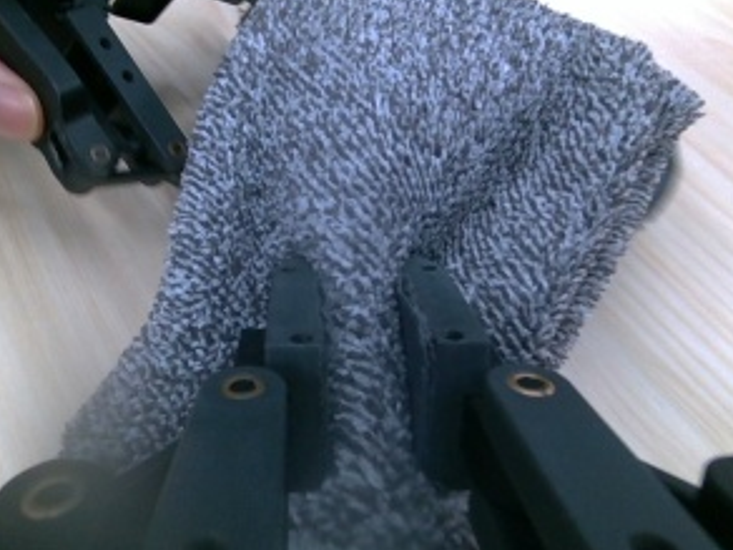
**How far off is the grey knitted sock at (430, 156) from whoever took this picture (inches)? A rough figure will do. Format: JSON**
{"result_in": 4}

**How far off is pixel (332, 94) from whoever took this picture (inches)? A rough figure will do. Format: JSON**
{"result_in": 4}

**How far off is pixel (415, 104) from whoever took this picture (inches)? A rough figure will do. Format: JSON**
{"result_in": 4}

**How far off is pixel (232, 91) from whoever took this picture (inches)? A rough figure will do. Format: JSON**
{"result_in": 4}

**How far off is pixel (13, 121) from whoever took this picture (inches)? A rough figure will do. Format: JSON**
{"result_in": 5}

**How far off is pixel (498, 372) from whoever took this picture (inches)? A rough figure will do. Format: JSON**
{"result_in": 3}

